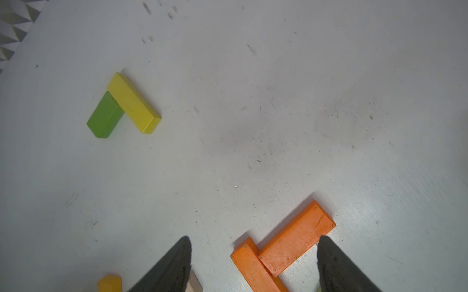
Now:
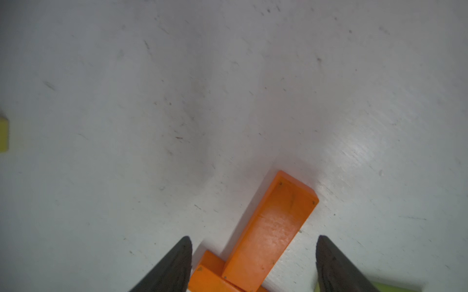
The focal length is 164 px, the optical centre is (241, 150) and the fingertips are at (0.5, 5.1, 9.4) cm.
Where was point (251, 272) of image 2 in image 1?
[279, 259]
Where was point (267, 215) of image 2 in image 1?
[301, 224]
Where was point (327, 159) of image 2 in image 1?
[345, 202]
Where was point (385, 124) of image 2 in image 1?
[384, 193]
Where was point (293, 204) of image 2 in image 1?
[320, 222]
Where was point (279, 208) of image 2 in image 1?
[310, 222]
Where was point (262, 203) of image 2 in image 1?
[300, 215]
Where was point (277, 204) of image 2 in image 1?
[309, 218]
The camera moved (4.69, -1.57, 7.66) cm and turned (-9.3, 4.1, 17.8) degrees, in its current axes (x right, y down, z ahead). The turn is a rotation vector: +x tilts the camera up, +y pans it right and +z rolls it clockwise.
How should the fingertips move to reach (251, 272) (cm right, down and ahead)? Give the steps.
In image 1: (279, 259)
Lens distortion: small
Corrected for the turn = (279, 259) rotated by (9.3, -4.1, -17.8) degrees = (289, 210)
Disparity in y = 210 - 272 = -62 px
Pixels from centre = 210 - 150 = 60 px
Depth = (focal length × move down - pixels from centre × move ahead) / disparity = (164 × (-1.57) - 60 × 7.66) / (-62) = (-257.48 - 459.6) / (-62) = -717.08 / (-62) = 11.6 cm
Right of the camera ≈ 0.7 cm
Down from the camera ≈ 8.1 cm
From the fingertips = (right, down, depth) - fingertips = (0.7, 8.1, 11.6) - (0.5, 5.1, 9.4) = (0.2, 3.0, 2.2) cm
Is that point where the fingertips would close? no
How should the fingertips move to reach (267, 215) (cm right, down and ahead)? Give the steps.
In image 1: (301, 224)
Lens distortion: small
Corrected for the turn = (301, 224) rotated by (9.3, -4.1, -17.8) degrees = (300, 175)
Disparity in y = 175 - 215 = -40 px
Pixels from centre = 175 - 150 = 25 px
Depth = (focal length × move down - pixels from centre × move ahead) / disparity = (164 × (-1.57) - 25 × 7.66) / (-40) = (-257.48 - 191.5) / (-40) = -448.98 / (-40) = 11.2 cm
Right of the camera ≈ 1.8 cm
Down from the camera ≈ 4.2 cm
From the fingertips = (right, down, depth) - fingertips = (1.8, 4.2, 11.2) - (0.5, 5.1, 9.4) = (1.3, -0.9, 1.8) cm
Is that point where the fingertips would close? no
